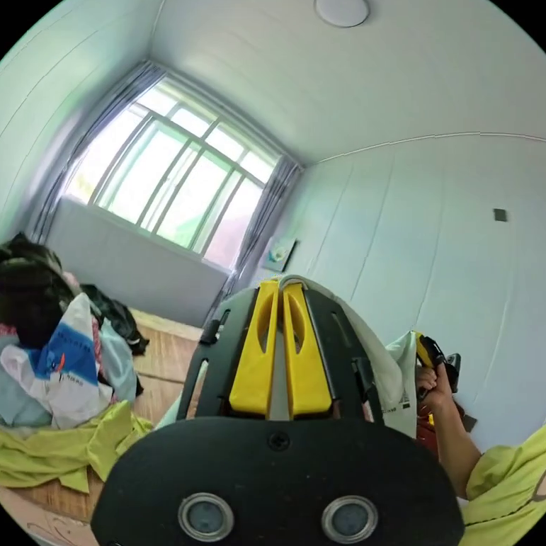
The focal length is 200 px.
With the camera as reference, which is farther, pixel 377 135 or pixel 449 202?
pixel 377 135

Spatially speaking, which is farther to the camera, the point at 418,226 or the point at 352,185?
the point at 352,185

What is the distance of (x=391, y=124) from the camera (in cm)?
222.2

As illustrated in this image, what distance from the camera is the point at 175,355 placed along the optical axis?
1.452m

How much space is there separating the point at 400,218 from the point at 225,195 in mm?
2937

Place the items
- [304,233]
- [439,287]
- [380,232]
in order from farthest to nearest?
[304,233], [380,232], [439,287]

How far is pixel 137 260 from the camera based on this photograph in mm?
2742

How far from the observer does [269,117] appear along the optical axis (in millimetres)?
3191

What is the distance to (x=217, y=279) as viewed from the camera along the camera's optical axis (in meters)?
3.537

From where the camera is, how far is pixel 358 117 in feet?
7.925

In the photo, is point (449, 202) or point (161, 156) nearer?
point (449, 202)

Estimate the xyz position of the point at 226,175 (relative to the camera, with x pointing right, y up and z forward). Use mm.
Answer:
(-888, 1837, 3480)

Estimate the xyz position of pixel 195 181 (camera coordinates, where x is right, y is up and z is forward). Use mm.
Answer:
(-1383, 1628, 3195)

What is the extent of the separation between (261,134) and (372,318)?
3.893 metres

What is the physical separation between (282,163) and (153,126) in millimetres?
2677

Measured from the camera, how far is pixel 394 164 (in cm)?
235.1

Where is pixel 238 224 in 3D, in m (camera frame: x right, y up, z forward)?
(-0.663, 0.935, 3.719)

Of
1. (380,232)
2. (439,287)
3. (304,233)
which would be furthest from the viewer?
(304,233)

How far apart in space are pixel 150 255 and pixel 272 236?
220.8 centimetres

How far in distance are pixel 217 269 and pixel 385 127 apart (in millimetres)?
3716

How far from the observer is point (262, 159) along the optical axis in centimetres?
383.5

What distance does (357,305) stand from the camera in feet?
6.684

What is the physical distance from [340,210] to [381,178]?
783 mm
